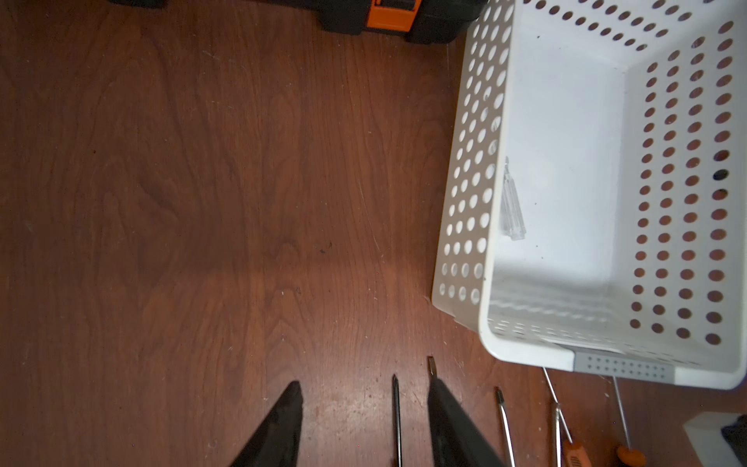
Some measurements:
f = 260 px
Q: Do we move right or left to line up with the screwdriver at 574,451?
A: Right, judging by the image.
Q: What's the left-right, up-down, front-back correction to get the jaws on the white perforated plastic bin at 611,106? Give it in inches. A rough figure will do.
A: Should be 10 inches to the right, 3 inches up and 9 inches forward.
Q: Let me know the depth of the screwdriver at 574,451. Give it in inches. A rough figure will do.
A: Roughly 9 inches from the viewpoint.
